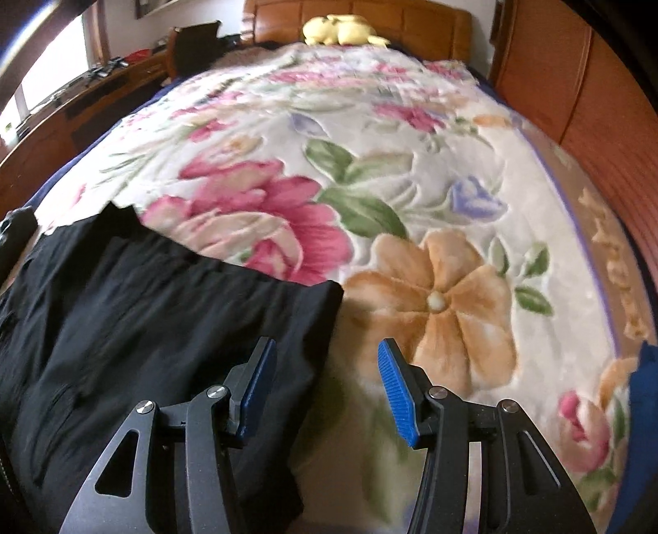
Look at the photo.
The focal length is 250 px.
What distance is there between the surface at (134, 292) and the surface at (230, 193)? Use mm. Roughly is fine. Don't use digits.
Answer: one hundred forty-seven millimetres
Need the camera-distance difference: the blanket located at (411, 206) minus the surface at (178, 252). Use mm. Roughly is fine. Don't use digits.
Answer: forty-eight millimetres
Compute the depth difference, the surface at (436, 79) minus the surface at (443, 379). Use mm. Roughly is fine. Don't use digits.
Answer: four hundred eighty-seven millimetres
